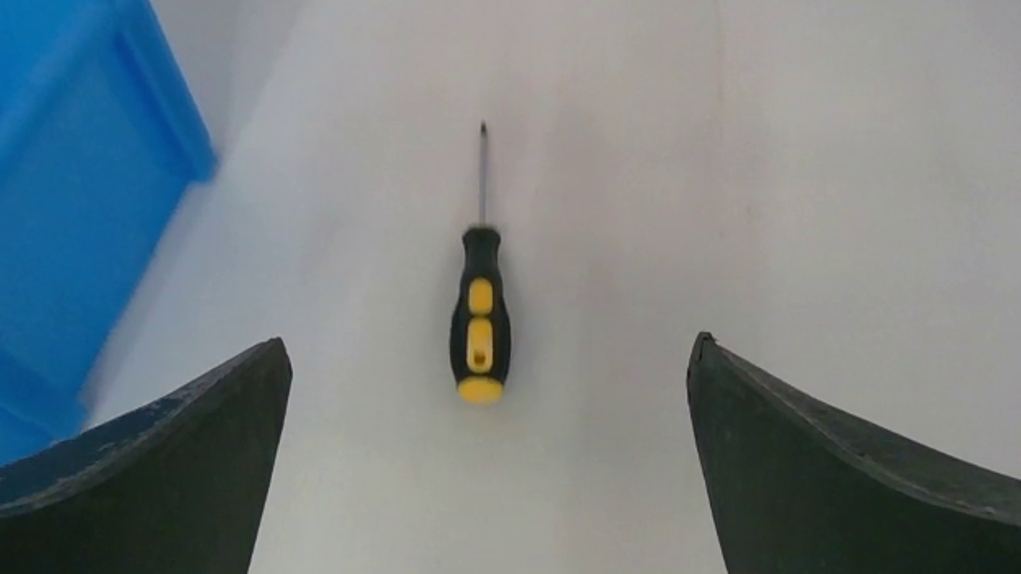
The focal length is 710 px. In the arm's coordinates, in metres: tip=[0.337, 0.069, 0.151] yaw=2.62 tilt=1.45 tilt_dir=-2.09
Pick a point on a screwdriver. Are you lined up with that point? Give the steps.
Screwdriver: pixel (480, 332)
Going straight down, the gripper lands at: (492, 520)
Gap right in the picture ≈ -0.005 m
Gap up in the picture ≈ 0.069 m
Picture right, in the arm's axes = (cos(yaw), sin(yaw)) = (cos(2.62), sin(2.62)) = (-0.867, 0.498)
Picture up, in the arm's axes = (-sin(yaw), cos(yaw)) = (-0.498, -0.867)
Move = gap right × picture right + gap up × picture up = -0.005 × (-0.867, 0.498) + 0.069 × (-0.498, -0.867) = (-0.030, -0.062) m
Target = tip + move = (0.337, 0.069) + (-0.030, -0.062) = (0.307, 0.007) m
Distance to move = √((-0.030)² + (-0.062)²) = 0.069 m
Lined up (within 0.02 m)? 0.069 ≥ 0.02, so no
